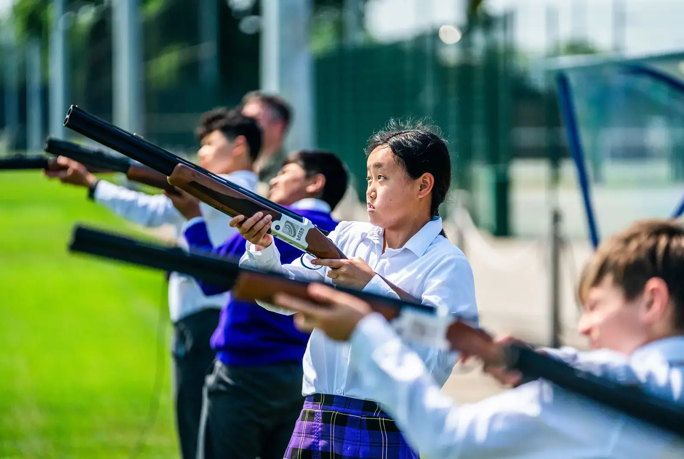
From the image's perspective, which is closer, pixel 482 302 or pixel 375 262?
pixel 375 262

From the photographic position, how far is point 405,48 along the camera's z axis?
38.0m

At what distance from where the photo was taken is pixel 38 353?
1945 cm

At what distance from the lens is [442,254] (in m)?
6.25

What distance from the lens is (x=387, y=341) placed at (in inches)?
166

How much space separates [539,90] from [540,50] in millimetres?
1850

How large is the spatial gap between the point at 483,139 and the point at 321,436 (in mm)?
29187

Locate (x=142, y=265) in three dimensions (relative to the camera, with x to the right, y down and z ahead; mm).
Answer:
(-425, 76, 4023)

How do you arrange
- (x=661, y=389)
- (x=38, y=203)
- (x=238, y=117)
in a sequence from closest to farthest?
(x=661, y=389)
(x=238, y=117)
(x=38, y=203)

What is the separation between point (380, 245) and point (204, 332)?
11.6 ft

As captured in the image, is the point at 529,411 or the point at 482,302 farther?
the point at 482,302

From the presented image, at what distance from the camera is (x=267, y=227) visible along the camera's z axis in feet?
22.0

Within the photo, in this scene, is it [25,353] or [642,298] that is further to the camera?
[25,353]

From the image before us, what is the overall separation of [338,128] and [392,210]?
36.6 metres

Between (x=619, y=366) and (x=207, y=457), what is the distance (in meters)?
4.60

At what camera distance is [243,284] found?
13.8 ft

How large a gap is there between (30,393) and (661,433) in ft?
41.7

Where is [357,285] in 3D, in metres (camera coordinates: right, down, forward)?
(0.05, 0.18, 6.13)

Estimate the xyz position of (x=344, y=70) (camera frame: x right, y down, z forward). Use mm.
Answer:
(63, -3585, 42406)

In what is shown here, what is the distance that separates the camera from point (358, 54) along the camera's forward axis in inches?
1623

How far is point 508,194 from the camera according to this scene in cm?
3550

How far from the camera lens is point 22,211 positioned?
57.8 metres

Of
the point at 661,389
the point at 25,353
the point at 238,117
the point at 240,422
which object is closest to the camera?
the point at 661,389
